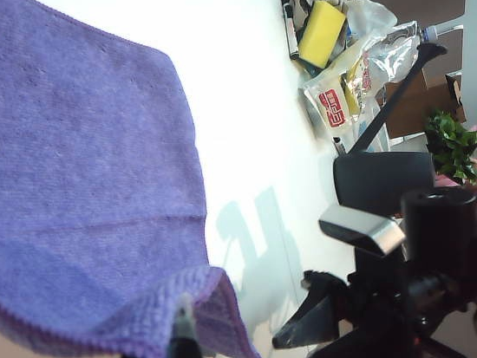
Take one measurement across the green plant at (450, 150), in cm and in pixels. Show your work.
True size ~ 20.8 cm
Edge pixels: (450, 115), (450, 178)
Size in the image = 178 - 115 = 63 px
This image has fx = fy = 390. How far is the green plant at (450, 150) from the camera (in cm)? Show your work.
Distance from the camera = focal length * true size / size in the image = 390 * 20.8 / 63 = 128.8 cm
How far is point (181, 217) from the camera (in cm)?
34.4
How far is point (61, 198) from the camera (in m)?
0.253
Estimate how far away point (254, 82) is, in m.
0.557
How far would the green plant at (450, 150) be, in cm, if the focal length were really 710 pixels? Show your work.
Distance from the camera = focal length * true size / size in the image = 710 * 20.8 / 63 = 234.4 cm
